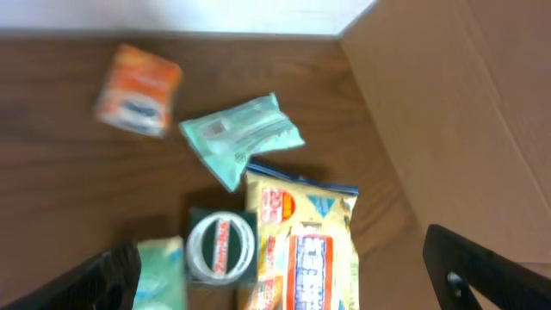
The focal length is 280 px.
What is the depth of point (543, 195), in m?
0.328
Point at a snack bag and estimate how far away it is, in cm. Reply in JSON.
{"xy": [144, 77], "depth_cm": 26.2}
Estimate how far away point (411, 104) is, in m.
0.426
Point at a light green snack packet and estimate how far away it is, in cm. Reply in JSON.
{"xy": [161, 285], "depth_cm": 21.5}
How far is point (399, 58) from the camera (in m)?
0.426
